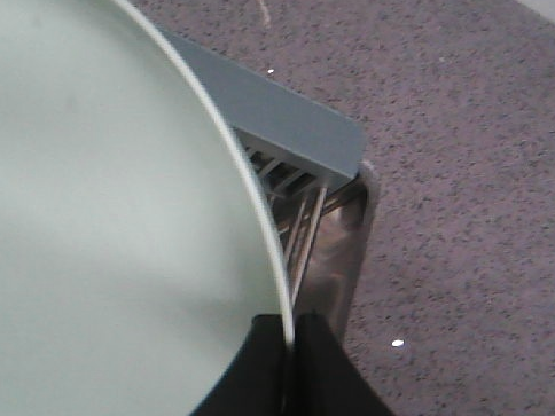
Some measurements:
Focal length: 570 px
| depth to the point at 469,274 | 352 mm |
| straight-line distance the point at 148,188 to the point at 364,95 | 242 mm |
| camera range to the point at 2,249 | 165 mm |
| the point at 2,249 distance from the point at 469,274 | 274 mm |
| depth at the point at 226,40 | 338 mm |
